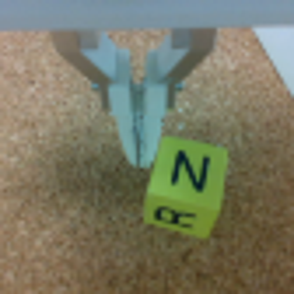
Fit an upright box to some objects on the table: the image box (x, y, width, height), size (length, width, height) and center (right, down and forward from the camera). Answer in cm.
green letter cube: [144, 136, 84, 102], [3.7, 3.5, 3.4], [2.0, 2.1, 18.7] cm

